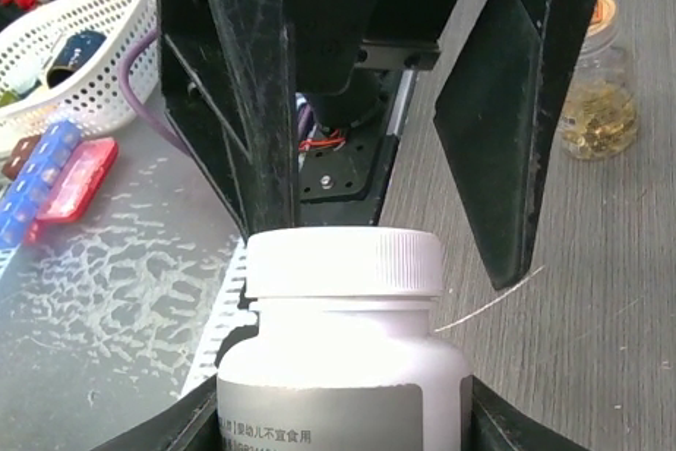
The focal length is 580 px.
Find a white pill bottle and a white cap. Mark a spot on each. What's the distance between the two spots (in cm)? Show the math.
White pill bottle: pixel (344, 406), depth ≈ 9.1 cm
White cap: pixel (312, 261), depth ≈ 9.7 cm
Gap in the image plane ≈ 2.4 cm
Depth gap = 9.7 − 9.1 = 0.6 cm
Total distance = √(gap in the image plane² + depth gap²) = √(2.4² + 0.6²) = 2.5 cm
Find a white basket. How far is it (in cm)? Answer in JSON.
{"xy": [88, 92], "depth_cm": 64.6}
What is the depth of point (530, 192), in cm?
15.7
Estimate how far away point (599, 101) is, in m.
0.350
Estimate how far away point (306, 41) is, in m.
0.168
